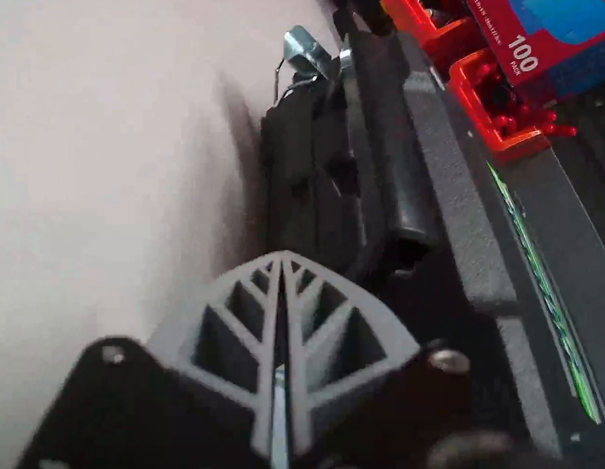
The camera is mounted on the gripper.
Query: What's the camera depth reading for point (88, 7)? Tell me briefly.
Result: 20.1 centimeters or so.
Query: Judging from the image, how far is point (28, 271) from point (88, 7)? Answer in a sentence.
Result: That's roughly 13.7 centimeters.
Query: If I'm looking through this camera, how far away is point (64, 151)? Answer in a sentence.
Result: The depth is 16.5 centimeters.
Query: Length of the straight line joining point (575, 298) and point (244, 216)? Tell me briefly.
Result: Estimated: 48.1 centimeters.
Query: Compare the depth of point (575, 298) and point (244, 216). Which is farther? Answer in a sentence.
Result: My answer is point (575, 298).
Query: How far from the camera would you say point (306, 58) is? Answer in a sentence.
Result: Its depth is about 26.0 centimeters.
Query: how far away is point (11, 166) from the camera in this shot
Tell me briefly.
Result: Estimated at 14.5 centimeters.
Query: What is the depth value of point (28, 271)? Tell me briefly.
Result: 14.0 centimeters, roughly.
